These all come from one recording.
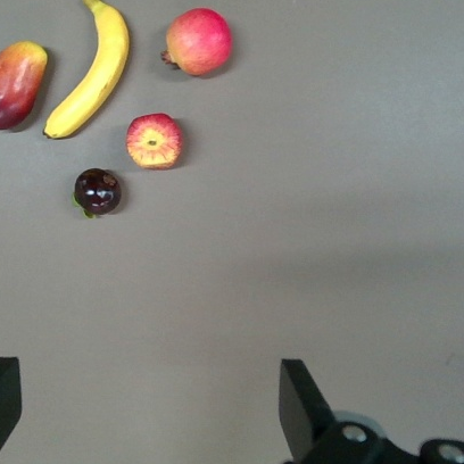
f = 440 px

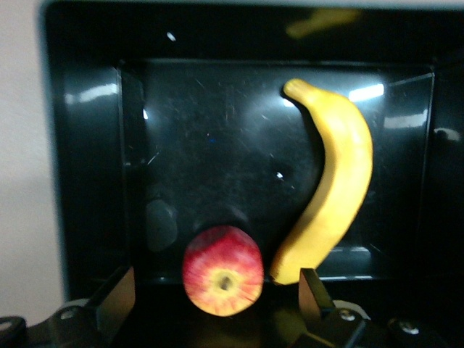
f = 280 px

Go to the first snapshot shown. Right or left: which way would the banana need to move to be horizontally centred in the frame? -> Right.
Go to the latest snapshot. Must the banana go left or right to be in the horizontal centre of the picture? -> Left.
